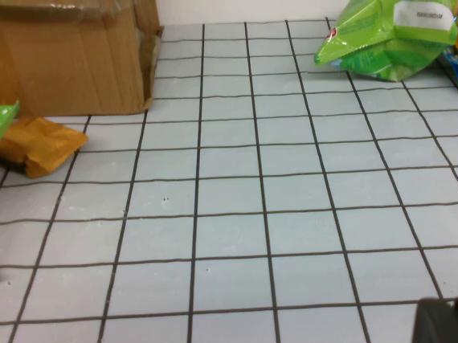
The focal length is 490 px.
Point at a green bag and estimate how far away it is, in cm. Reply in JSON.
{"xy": [382, 39], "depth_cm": 42.3}
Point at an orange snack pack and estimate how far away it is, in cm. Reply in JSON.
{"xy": [36, 144], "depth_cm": 35.2}
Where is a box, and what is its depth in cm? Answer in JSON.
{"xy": [77, 56], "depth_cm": 37.5}
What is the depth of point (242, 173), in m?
0.365
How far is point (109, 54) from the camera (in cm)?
37.5
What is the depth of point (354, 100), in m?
0.441
